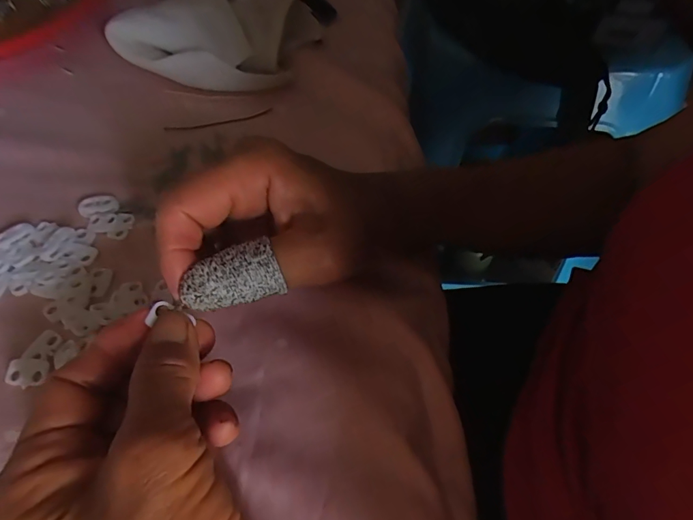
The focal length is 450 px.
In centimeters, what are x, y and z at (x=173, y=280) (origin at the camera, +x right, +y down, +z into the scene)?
(-7.2, 0.8, 19.0)

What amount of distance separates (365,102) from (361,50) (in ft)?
0.202

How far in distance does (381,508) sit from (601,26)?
483mm

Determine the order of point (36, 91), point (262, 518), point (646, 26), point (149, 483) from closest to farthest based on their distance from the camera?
1. point (149, 483)
2. point (262, 518)
3. point (36, 91)
4. point (646, 26)

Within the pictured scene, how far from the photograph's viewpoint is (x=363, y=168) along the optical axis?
37.1 centimetres

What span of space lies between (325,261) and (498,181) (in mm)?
151

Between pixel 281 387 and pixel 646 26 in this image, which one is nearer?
pixel 281 387

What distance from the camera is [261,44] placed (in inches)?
14.23

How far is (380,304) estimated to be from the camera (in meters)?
0.246

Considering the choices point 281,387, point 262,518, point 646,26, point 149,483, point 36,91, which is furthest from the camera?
point 646,26

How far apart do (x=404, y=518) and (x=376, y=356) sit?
0.071 m

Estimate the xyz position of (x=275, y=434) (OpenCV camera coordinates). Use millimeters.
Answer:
(-32, 79, 207)

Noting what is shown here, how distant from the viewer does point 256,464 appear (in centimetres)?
19.8

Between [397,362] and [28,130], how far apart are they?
0.299 meters

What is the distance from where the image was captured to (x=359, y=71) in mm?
389

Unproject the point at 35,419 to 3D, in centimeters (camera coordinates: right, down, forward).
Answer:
(-10.6, 5.4, 15.7)

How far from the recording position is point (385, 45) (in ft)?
1.346

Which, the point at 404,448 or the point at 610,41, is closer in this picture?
the point at 404,448

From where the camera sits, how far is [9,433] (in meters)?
0.203

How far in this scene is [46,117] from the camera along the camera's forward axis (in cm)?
33.4

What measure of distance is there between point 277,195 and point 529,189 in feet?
0.582

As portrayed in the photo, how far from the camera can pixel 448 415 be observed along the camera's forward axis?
9.10 inches

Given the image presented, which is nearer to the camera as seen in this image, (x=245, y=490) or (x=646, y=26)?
(x=245, y=490)
